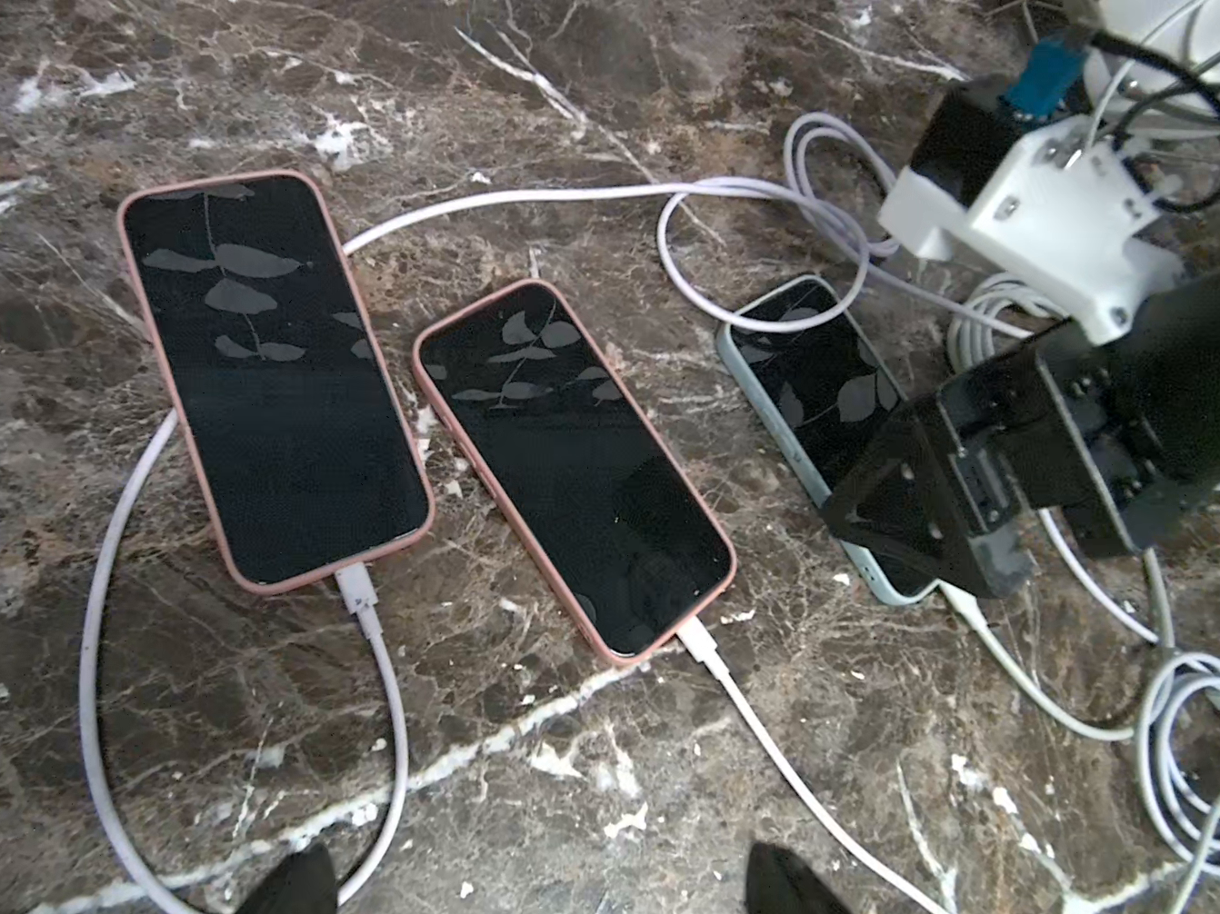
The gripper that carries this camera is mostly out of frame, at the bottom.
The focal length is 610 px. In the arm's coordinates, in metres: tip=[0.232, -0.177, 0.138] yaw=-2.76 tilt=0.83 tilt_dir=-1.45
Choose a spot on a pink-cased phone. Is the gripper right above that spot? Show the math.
Pink-cased phone: pixel (508, 509)
Where the gripper would land: (438, 807)
Offset right in the image ≈ 0.021 m
Offset up in the image ≈ 0.101 m
Image right, in the arm's axes = (cos(yaw), sin(yaw)) = (cos(-2.76), sin(-2.76)) = (-0.928, -0.372)
Image up, in the arm's axes = (-sin(yaw), cos(yaw)) = (0.372, -0.928)
Move = offset right · image right + offset up · image up = 0.021 · (-0.928, -0.372) + 0.101 · (0.372, -0.928) = (0.018, -0.102) m
Target = tip + move = (0.232, -0.177) + (0.018, -0.102) = (0.250, -0.279) m
Length of the move = √(0.018² + (-0.102)²) = 0.104 m
Lined up (within 0.02 m)? 0.104 ≥ 0.02, so no
